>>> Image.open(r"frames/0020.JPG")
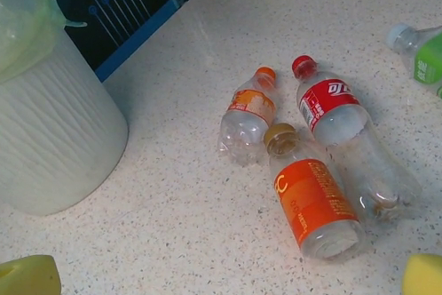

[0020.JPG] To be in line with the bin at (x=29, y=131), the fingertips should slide 23.0 cm left.
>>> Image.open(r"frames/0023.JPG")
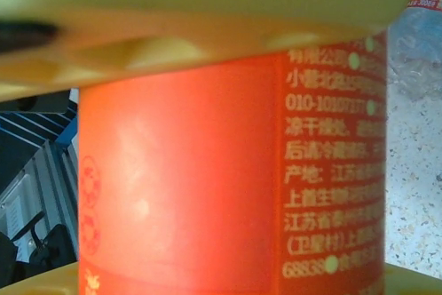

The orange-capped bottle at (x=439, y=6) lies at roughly 24.2 cm from the camera.
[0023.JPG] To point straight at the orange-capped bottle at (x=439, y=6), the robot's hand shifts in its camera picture up.
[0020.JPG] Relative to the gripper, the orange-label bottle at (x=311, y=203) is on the right.
